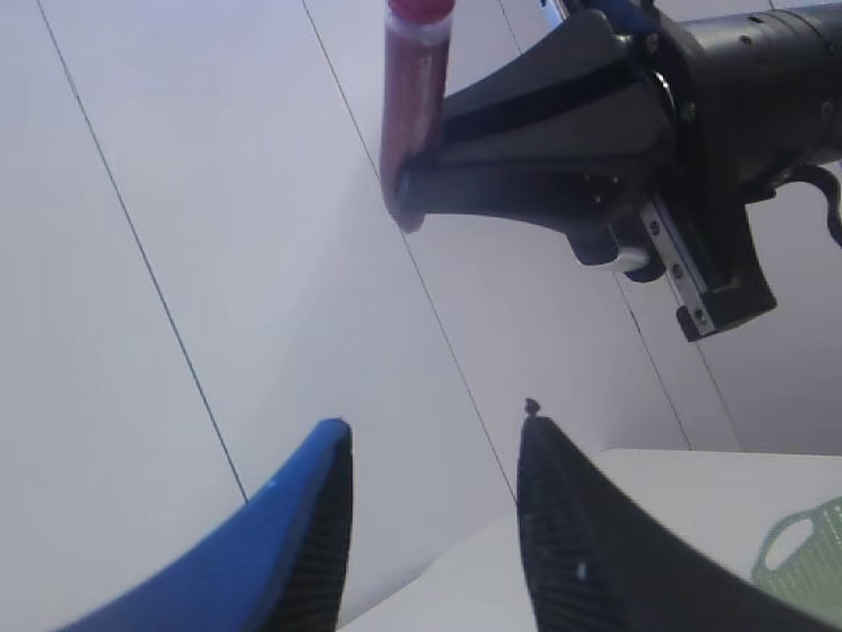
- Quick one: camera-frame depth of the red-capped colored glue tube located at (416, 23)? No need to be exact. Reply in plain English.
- Relative to the camera, the red-capped colored glue tube sits at a depth of 13 centimetres.
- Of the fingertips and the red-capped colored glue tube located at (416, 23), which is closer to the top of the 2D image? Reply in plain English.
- The red-capped colored glue tube located at (416, 23) is closer to the top edge than the fingertips.
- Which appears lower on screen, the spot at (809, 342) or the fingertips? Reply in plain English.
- In the image, the fingertips appear lower than the spot at (809, 342).
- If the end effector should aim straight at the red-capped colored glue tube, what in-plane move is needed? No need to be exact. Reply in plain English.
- Along its own axes, the gripper should go toward the red-capped colored glue tube by 0 centimetres to the left and 8 centimetres up.
